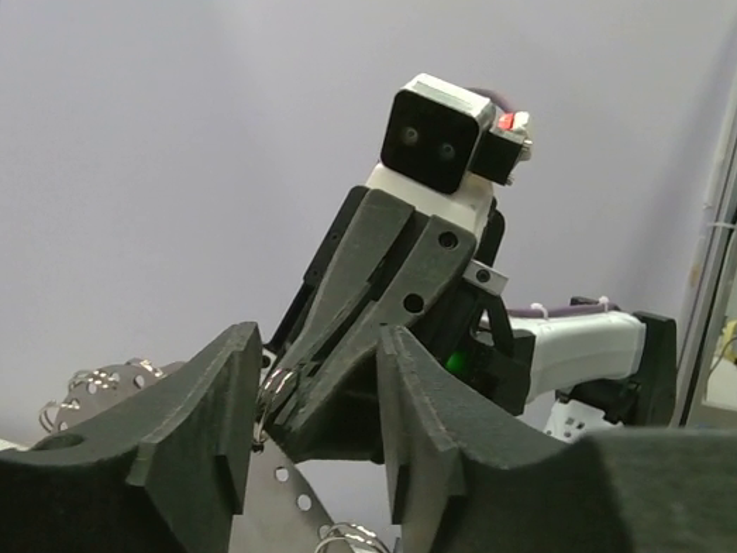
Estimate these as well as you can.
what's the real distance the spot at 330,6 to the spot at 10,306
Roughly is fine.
642 millimeters
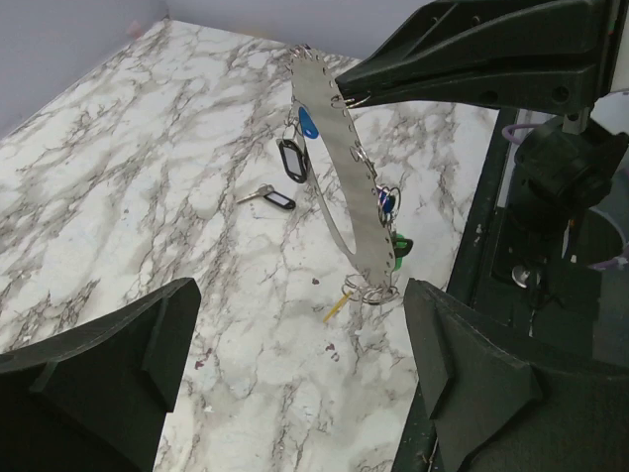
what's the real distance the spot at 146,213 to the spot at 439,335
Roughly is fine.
484 millimeters
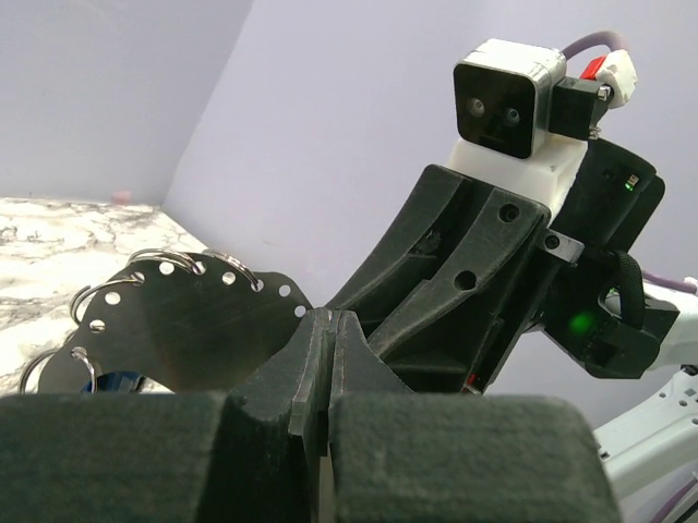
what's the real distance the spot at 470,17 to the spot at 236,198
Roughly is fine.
523 millimeters
